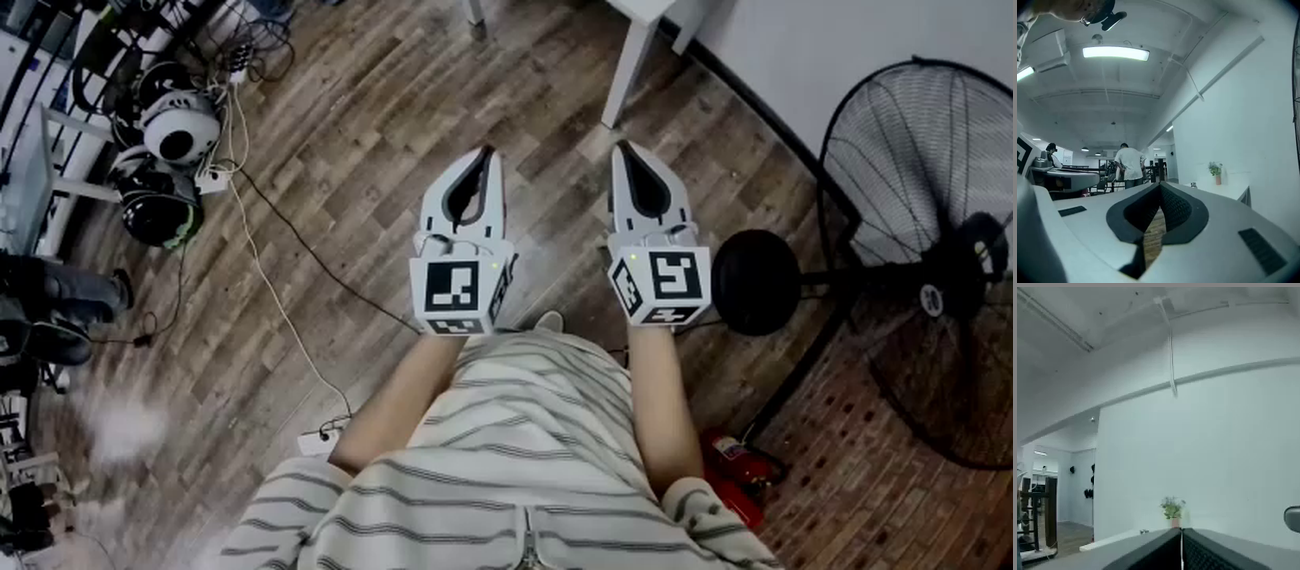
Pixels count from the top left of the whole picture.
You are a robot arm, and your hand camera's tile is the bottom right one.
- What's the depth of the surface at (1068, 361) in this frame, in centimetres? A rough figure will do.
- Approximately 291 centimetres.
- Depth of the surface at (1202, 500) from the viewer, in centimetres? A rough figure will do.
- Approximately 109 centimetres.
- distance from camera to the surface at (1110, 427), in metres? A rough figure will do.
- Approximately 1.82 metres.
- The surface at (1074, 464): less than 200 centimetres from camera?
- No.
